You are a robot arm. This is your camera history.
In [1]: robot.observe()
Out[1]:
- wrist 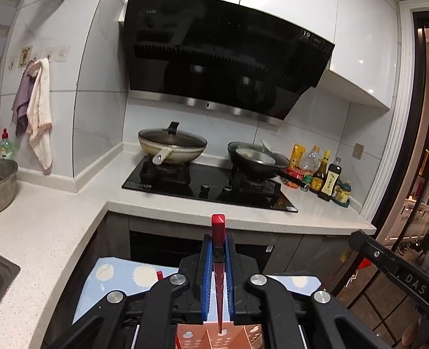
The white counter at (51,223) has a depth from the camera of 17 inches.
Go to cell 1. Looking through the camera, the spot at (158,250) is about 30 inches away.
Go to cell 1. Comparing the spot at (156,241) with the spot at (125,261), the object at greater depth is the spot at (156,241).
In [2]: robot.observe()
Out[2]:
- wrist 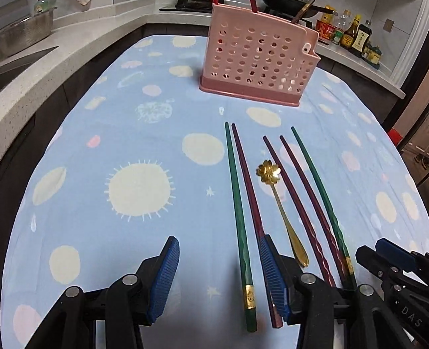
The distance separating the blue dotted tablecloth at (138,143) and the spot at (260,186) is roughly 6 inches.
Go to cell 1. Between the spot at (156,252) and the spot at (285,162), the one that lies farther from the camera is the spot at (285,162).
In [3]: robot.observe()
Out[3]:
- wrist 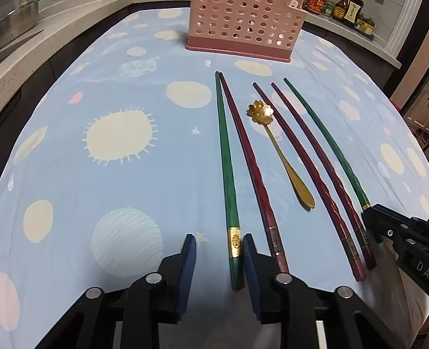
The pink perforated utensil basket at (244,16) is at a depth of 9 inches.
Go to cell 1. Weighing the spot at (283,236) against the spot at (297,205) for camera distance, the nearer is the spot at (283,236).
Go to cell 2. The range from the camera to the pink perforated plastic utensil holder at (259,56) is 10 inches.
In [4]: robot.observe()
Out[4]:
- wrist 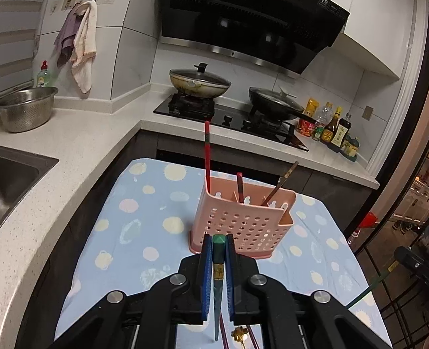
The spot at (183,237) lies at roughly 16 inches from the camera.
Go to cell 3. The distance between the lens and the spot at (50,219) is 5 inches.
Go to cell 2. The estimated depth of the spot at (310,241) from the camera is 7 inches.
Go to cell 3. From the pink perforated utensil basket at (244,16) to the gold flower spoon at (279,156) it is 9 inches.
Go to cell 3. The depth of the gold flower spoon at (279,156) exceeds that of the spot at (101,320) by 5 inches.
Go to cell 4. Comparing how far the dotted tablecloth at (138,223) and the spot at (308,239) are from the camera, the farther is the spot at (308,239).
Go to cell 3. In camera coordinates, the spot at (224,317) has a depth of 4 inches.
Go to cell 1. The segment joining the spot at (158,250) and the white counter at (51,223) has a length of 17 inches.
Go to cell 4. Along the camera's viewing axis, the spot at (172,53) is 44 inches out.
